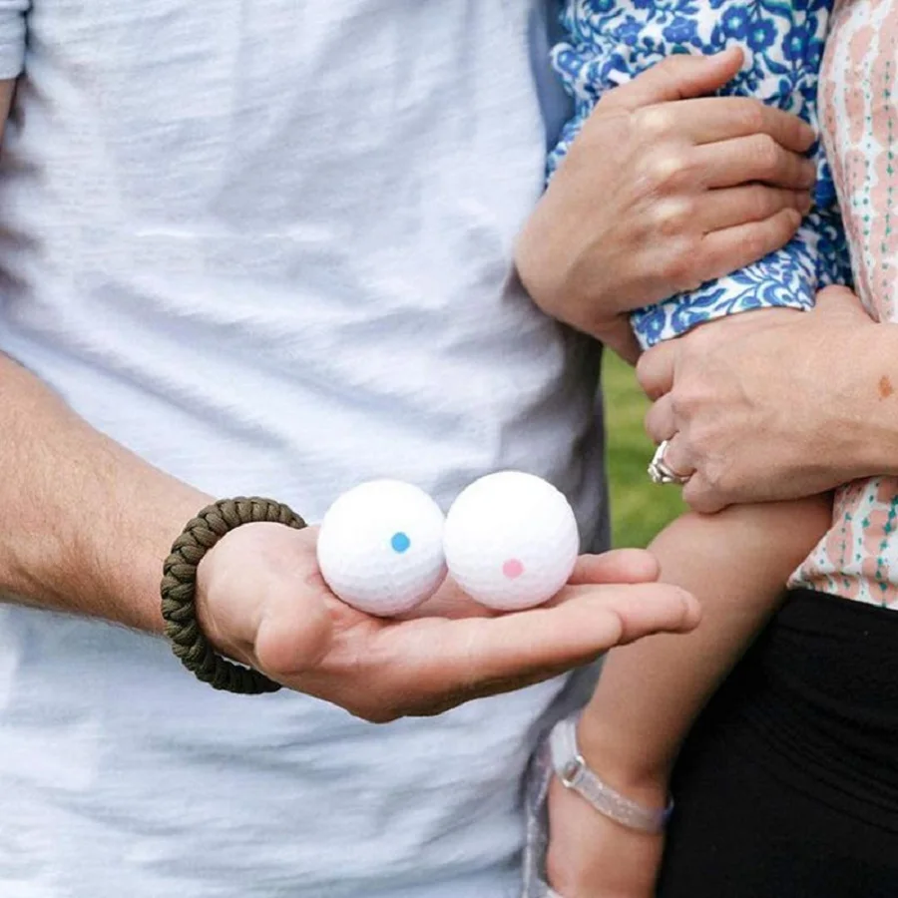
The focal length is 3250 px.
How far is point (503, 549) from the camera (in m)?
1.170
